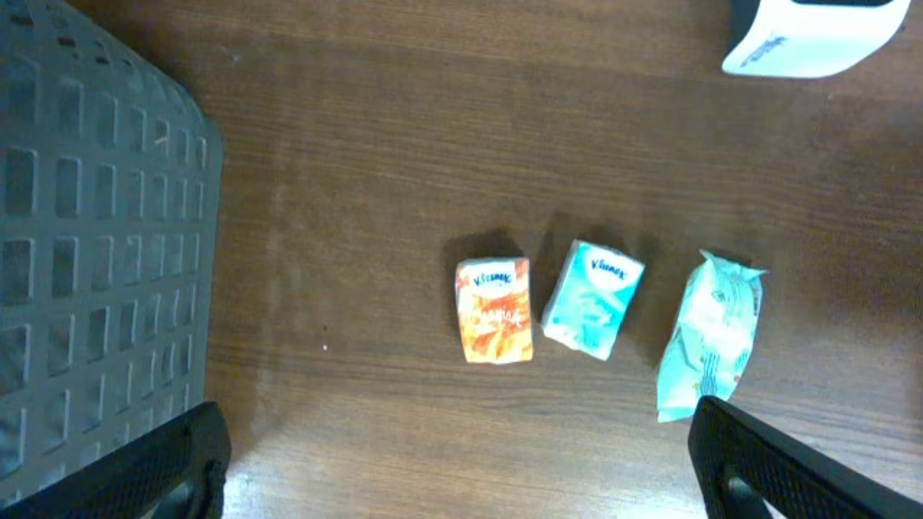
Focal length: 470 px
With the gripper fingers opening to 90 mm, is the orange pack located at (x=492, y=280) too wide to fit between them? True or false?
False
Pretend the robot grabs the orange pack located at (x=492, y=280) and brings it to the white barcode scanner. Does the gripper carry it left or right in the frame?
Right
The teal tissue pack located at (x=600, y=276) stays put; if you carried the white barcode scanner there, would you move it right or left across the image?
Left
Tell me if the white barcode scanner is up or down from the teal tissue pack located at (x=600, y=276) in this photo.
Up
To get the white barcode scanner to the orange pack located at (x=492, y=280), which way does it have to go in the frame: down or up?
Down
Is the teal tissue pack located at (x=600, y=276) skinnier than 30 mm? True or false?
False
